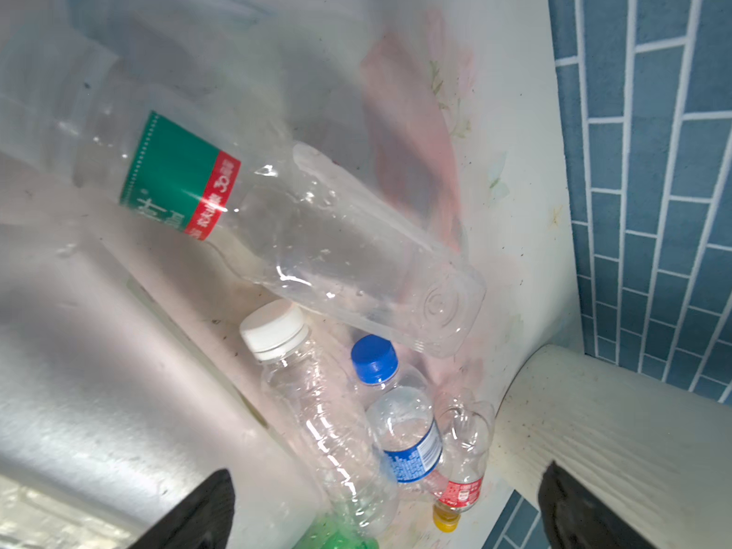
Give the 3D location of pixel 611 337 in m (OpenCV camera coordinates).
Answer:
(0.503, 0.121, 0.598)

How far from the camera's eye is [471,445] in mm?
288

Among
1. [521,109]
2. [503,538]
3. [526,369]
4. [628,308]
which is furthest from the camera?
[503,538]

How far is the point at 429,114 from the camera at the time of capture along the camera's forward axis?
0.225 metres

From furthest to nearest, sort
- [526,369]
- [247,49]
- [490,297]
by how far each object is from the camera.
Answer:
[526,369] > [490,297] > [247,49]

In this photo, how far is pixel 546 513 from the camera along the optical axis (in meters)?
0.085

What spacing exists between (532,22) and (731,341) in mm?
504

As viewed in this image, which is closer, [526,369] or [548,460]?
[548,460]

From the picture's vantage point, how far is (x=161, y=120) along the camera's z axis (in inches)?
4.28

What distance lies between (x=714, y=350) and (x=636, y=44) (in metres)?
0.456

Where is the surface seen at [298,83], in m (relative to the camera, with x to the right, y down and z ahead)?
(-0.033, -0.090, 0.169)

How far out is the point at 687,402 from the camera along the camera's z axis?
0.334 m

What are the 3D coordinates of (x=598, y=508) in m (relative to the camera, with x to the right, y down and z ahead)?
(0.051, 0.048, 0.062)

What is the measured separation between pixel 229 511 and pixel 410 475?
18.0cm

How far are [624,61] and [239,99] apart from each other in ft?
1.127

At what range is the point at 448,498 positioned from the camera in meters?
0.301

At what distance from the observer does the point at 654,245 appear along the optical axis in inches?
15.45

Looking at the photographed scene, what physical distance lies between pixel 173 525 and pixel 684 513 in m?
0.440

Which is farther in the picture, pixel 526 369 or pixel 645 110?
pixel 526 369

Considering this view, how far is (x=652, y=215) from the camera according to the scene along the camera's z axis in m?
0.368

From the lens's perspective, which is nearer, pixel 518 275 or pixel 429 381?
pixel 429 381

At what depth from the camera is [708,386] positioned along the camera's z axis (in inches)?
19.88

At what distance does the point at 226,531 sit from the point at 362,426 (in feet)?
0.402
